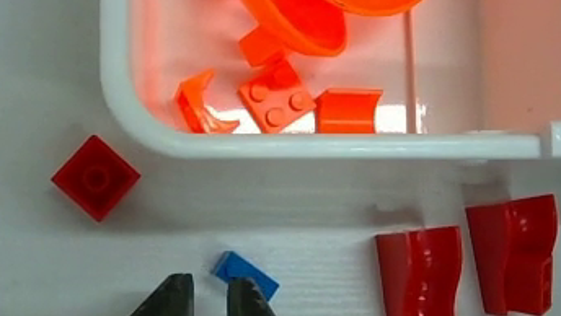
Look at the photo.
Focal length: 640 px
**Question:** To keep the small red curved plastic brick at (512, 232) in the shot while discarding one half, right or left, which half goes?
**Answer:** left

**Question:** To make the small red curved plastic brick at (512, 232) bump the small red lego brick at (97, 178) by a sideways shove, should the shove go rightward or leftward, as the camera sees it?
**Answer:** leftward

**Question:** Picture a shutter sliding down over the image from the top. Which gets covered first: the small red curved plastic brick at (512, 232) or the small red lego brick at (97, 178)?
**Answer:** the small red lego brick

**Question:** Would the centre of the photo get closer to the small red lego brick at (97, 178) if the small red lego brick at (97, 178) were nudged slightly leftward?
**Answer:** no

